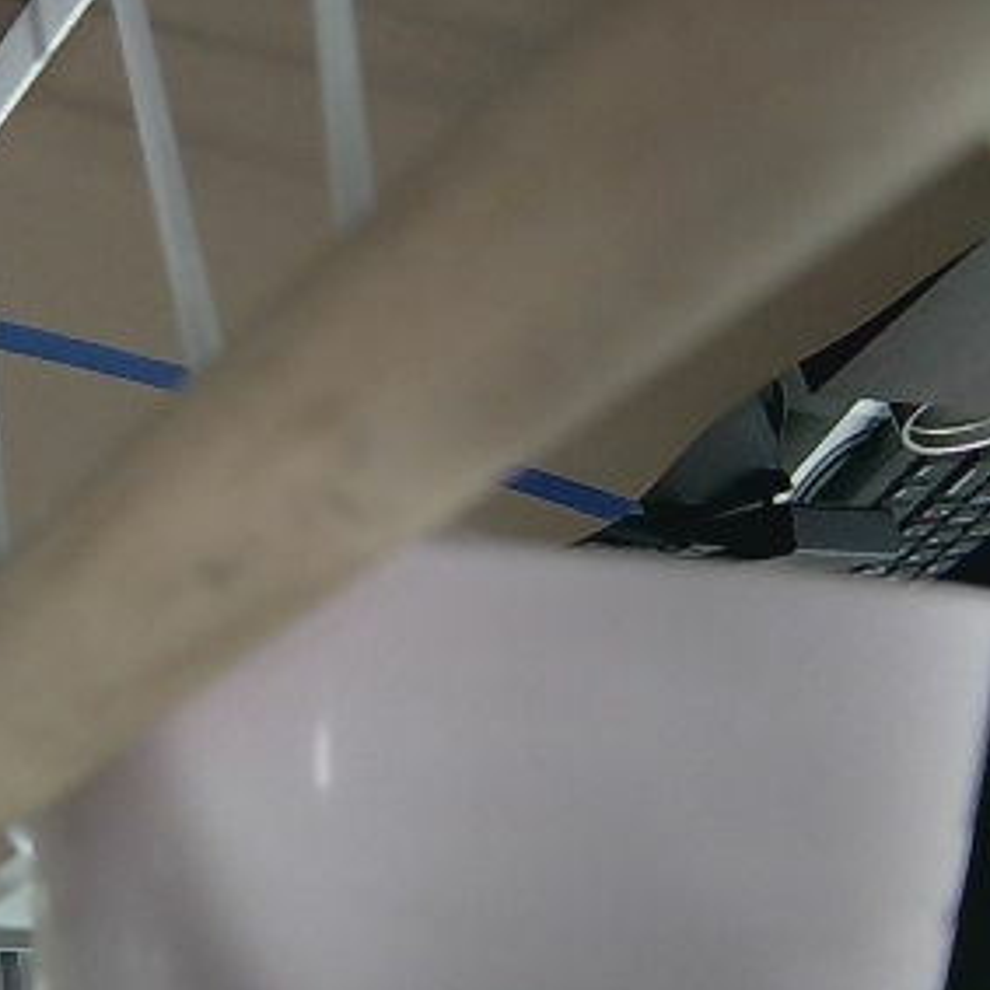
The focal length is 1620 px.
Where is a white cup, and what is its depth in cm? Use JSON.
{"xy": [495, 949], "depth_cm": 9.8}
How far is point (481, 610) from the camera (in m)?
0.096
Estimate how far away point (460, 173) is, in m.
0.065
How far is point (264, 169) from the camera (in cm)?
32.1
